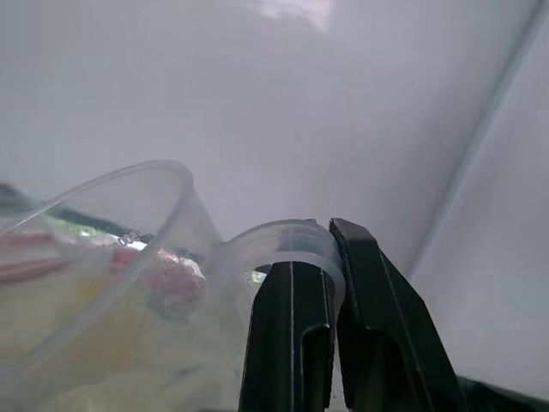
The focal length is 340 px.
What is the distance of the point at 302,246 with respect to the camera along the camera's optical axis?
0.08 metres

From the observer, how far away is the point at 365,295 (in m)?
0.07

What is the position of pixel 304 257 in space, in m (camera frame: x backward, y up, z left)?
(-0.074, -0.011, -0.007)

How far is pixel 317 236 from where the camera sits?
0.264 ft

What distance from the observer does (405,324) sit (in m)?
0.06

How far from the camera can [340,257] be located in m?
0.08

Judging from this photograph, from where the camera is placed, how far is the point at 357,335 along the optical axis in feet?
0.20

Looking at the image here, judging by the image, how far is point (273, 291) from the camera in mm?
69

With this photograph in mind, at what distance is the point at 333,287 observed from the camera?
0.07 meters

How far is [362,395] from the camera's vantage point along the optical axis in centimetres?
6.7

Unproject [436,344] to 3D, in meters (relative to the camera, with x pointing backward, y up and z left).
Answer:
(-0.061, -0.025, -0.030)
